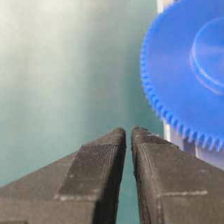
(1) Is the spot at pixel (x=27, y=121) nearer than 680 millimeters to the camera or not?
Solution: yes
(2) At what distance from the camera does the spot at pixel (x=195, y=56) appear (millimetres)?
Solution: ~283 millimeters
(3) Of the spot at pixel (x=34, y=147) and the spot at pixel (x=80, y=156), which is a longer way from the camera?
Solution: the spot at pixel (x=34, y=147)
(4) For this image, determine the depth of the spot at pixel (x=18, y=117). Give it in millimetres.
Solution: ~339 millimeters
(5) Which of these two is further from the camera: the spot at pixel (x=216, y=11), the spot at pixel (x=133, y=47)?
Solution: the spot at pixel (x=133, y=47)
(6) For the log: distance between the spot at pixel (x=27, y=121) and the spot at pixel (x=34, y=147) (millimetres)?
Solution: ~22 millimeters
